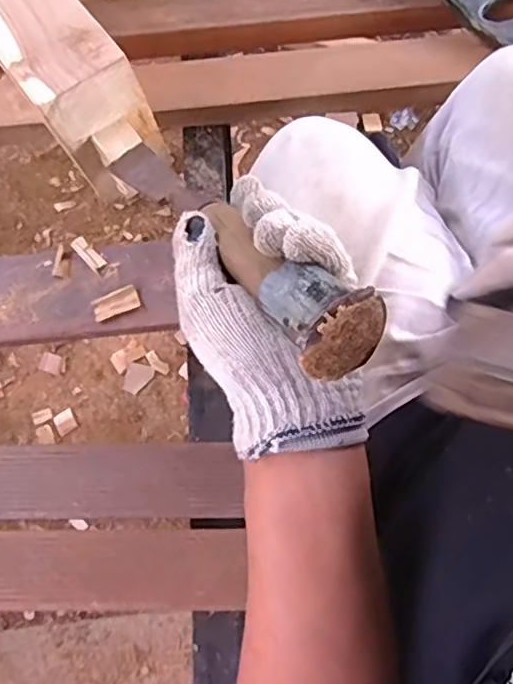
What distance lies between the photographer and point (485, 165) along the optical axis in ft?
1.606

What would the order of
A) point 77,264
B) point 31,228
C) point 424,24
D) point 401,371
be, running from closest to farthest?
point 401,371 < point 77,264 < point 424,24 < point 31,228

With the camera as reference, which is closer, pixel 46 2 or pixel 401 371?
pixel 401 371

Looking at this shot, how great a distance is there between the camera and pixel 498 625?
10.44 inches

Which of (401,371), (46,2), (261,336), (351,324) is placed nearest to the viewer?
(351,324)

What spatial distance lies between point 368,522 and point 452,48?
0.586 metres

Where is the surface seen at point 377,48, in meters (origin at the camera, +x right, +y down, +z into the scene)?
(0.141, -0.342, 0.674)

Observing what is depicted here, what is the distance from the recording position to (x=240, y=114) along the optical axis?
72.3cm

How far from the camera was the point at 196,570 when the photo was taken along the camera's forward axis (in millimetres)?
562

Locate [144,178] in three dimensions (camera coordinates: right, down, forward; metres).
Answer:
(-0.085, -0.126, 0.466)

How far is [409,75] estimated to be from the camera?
66.2 cm

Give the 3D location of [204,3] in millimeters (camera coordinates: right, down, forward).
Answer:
(-64, -423, 740)

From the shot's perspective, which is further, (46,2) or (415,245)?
(46,2)

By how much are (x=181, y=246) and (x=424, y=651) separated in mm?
245

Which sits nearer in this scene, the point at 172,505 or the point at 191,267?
the point at 191,267

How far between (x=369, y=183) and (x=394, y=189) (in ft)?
0.075

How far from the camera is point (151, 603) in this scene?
1.825 ft

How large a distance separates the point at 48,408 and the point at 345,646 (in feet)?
4.612

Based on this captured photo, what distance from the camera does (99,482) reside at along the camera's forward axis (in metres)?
0.586

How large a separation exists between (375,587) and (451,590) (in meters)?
0.042

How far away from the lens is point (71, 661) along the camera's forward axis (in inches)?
55.44

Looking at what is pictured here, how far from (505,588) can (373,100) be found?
57.2cm

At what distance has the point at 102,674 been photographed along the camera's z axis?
135.9 centimetres
